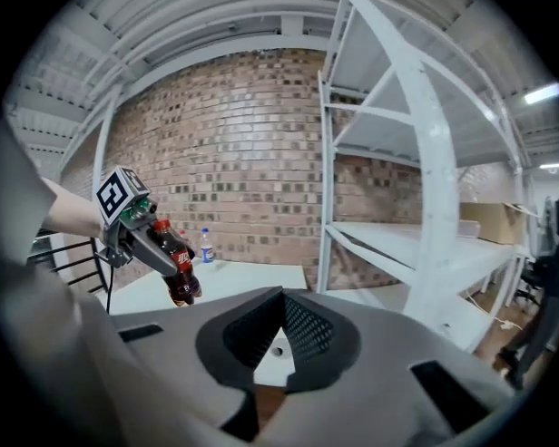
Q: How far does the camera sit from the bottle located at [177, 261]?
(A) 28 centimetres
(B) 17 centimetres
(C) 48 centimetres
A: B
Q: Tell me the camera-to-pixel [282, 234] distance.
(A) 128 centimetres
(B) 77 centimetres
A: B
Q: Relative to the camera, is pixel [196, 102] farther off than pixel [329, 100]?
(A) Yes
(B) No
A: A
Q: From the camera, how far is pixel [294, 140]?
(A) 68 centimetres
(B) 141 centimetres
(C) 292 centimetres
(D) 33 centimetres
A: A
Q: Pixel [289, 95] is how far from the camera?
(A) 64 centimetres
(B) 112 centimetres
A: A
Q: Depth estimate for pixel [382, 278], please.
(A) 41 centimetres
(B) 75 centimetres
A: B
